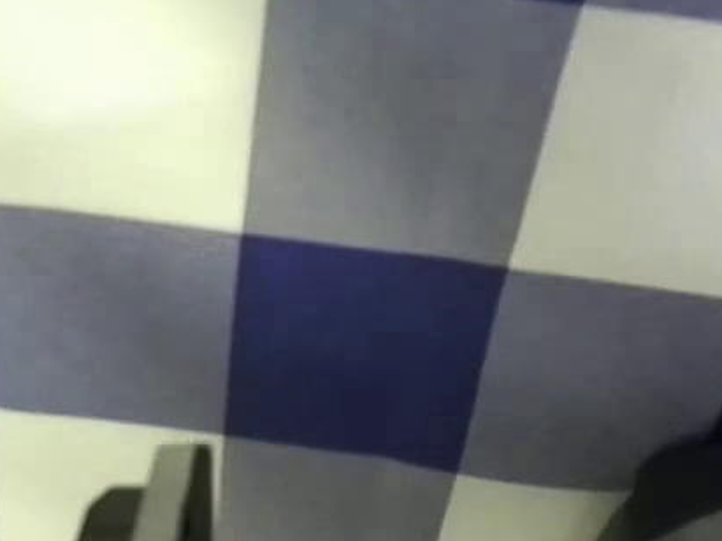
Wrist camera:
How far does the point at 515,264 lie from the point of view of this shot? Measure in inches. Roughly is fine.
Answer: Approximately 8 in
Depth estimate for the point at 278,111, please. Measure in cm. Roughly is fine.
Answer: Approximately 18 cm
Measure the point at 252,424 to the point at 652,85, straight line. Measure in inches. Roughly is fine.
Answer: Approximately 3 in
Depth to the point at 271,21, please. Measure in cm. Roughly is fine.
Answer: Approximately 17 cm
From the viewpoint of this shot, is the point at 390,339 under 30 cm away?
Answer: Yep
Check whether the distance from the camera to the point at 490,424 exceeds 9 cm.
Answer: Yep
